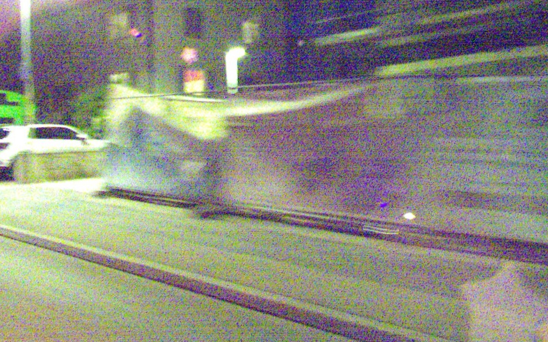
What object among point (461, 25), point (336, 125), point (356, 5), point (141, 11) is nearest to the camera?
point (336, 125)

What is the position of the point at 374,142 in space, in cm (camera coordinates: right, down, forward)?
(125, -35, 679)

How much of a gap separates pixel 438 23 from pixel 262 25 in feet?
59.1

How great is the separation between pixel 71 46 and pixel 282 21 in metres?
11.4

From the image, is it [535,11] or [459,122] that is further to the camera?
[535,11]

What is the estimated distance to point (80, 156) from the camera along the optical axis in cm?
1502

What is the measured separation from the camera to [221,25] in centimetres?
2574

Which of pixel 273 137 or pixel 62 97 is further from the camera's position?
pixel 62 97

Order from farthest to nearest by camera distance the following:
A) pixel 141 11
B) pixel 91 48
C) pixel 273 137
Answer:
pixel 91 48, pixel 141 11, pixel 273 137

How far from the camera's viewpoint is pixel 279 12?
2928 centimetres

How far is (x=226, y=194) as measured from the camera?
8609 millimetres

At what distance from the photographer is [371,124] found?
6.78 meters

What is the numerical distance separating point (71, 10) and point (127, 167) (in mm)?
19321

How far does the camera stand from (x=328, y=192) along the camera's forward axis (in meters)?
7.31

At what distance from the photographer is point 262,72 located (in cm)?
2816

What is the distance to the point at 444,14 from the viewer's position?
11004 millimetres

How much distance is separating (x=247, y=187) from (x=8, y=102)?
16.7 meters

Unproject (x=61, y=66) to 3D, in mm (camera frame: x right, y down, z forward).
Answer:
(-11312, -5399, 27861)

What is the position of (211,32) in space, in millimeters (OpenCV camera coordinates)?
(-3002, -6502, 25273)

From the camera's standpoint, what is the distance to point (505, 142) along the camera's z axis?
5.89 metres

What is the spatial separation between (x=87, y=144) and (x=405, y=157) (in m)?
12.5

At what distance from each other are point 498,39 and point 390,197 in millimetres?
6387

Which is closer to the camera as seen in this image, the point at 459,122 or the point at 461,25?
the point at 459,122
